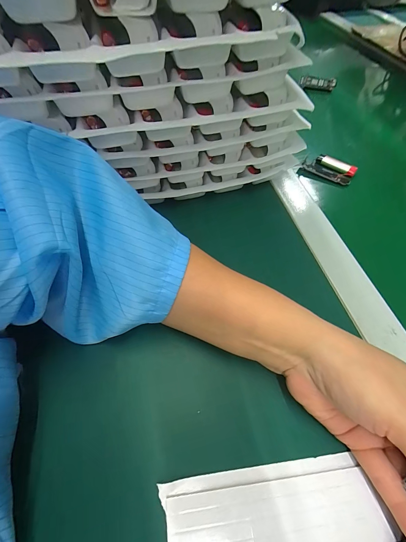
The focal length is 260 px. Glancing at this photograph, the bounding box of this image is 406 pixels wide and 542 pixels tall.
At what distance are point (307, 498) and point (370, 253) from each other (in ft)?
2.985

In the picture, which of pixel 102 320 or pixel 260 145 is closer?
pixel 102 320

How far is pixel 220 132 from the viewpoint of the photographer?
9.88 inches

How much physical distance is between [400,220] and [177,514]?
93.7cm

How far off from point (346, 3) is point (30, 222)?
1.133 metres

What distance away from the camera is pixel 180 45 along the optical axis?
0.588 feet

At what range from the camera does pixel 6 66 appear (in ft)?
0.537

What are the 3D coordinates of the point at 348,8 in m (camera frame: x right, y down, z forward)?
(0.444, -0.798, 0.804)

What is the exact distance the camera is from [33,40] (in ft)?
0.592

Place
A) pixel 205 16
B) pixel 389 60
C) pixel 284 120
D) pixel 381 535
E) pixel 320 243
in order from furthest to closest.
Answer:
1. pixel 389 60
2. pixel 320 243
3. pixel 284 120
4. pixel 205 16
5. pixel 381 535

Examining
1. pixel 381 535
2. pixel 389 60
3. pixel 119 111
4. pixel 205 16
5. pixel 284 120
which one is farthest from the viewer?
pixel 389 60

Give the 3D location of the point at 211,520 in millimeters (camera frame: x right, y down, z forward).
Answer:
(5, 151, 160)

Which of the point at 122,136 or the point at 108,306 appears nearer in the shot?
the point at 108,306

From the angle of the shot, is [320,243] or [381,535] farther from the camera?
[320,243]

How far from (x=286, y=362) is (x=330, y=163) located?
0.317m

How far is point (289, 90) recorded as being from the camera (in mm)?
248

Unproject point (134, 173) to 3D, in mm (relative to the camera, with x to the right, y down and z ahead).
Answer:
(-72, -103, 277)

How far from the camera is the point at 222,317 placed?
18.3 cm

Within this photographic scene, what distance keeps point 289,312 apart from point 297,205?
0.227 meters

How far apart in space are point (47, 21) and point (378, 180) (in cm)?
87.7

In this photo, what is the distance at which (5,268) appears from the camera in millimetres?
142

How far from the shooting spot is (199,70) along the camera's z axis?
207 millimetres

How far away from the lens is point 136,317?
0.641 feet
